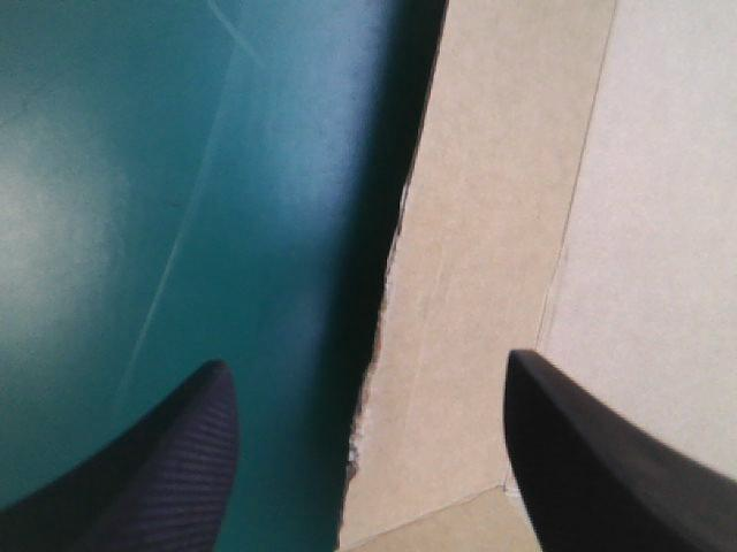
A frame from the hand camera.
Tell me the distance between the camera and point (549,375).
Answer:
4.1 in
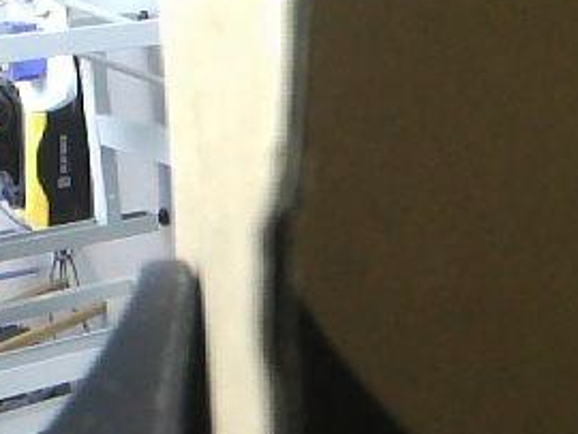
Tell me the distance between the camera and point (13,326).
Answer:
109.0 in
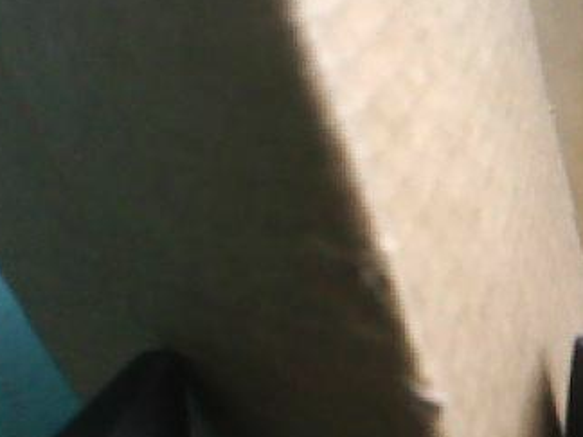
Tell me the distance between the camera and point (403,76).
Answer:
3.4 in
